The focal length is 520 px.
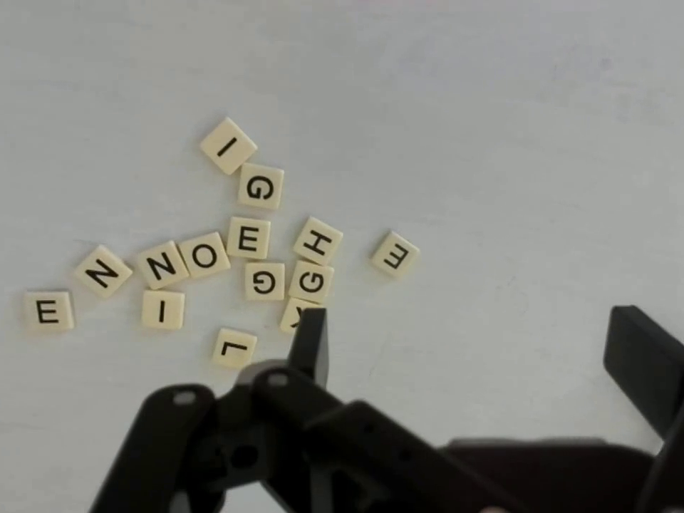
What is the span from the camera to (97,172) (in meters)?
0.23

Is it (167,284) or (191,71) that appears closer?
(191,71)

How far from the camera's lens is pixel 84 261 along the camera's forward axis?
0.24 m

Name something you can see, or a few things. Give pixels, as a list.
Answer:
- tile (293, 315)

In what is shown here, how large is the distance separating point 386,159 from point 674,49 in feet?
0.49

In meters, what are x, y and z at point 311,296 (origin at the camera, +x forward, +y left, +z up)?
(0.260, 0.015, -0.020)

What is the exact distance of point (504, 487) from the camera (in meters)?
0.08

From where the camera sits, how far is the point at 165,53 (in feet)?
0.73

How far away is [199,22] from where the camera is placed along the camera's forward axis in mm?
221

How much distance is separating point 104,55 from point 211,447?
181 millimetres

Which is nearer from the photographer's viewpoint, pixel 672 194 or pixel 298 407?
pixel 298 407

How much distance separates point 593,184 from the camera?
0.854 ft

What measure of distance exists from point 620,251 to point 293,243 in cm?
17.4

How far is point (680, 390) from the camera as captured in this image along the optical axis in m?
0.12

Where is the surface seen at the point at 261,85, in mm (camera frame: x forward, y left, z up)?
(230, 35, 74)

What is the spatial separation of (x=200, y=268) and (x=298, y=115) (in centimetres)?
8.4

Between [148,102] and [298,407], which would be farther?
[148,102]

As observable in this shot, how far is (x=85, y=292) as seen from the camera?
24.9 cm
